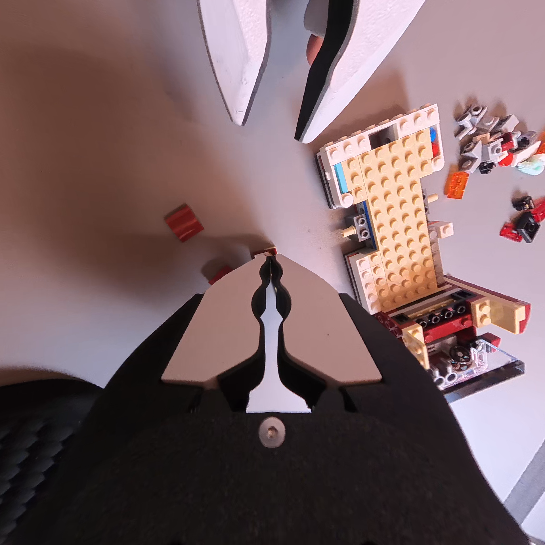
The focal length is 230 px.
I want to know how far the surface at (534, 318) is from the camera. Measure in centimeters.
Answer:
19.3 centimeters
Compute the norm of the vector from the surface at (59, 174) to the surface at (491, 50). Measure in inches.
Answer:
10.2 inches
